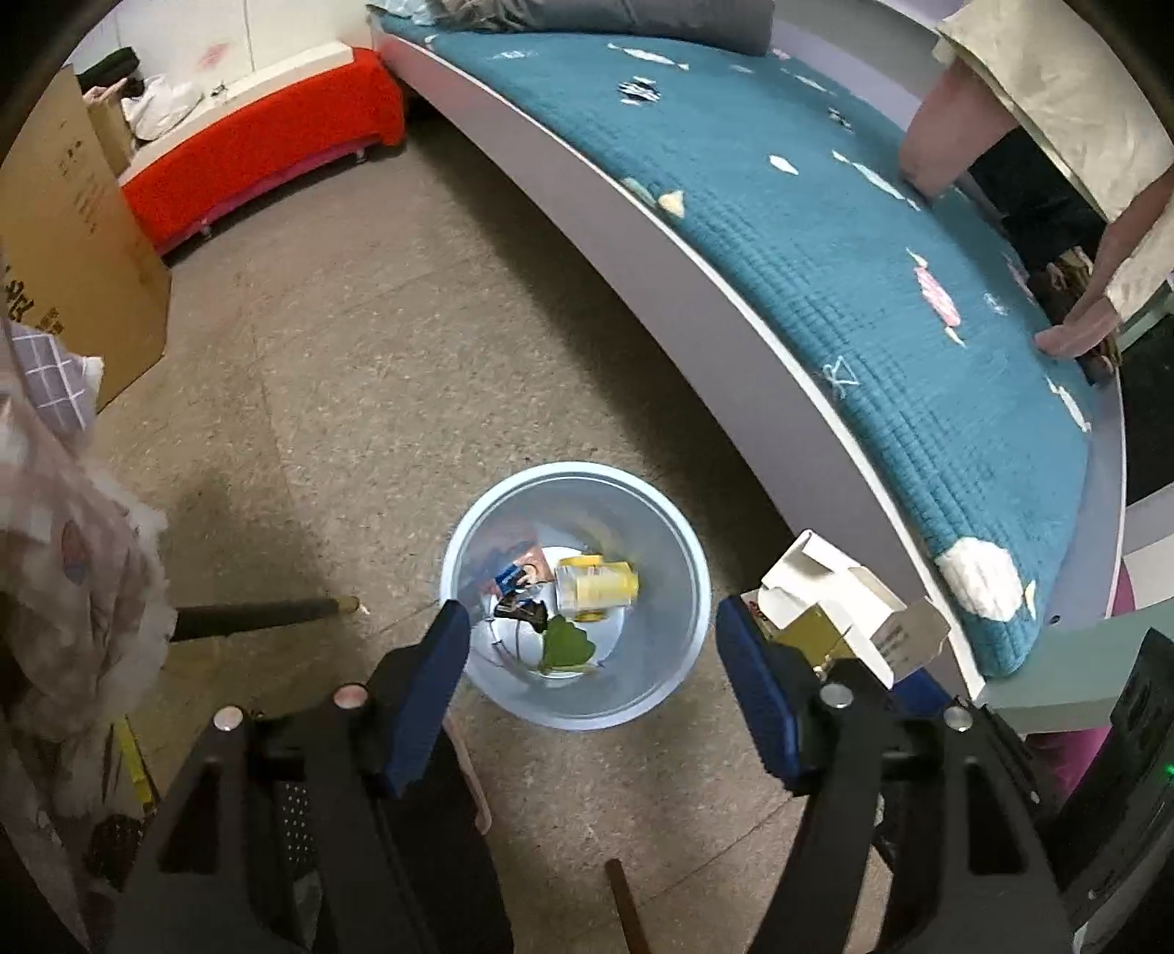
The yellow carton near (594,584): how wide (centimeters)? I'd put it at 7.7 cm.
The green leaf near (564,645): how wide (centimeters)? I'd put it at 7.4 cm.
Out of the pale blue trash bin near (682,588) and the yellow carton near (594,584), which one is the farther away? It would be the yellow carton.
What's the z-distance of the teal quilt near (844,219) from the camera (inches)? It's roughly 15.9 in from the lens.
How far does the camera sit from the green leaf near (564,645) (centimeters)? The camera is 60.4 cm from the green leaf near (564,645).
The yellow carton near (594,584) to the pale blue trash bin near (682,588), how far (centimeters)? Just about 14.3 cm.
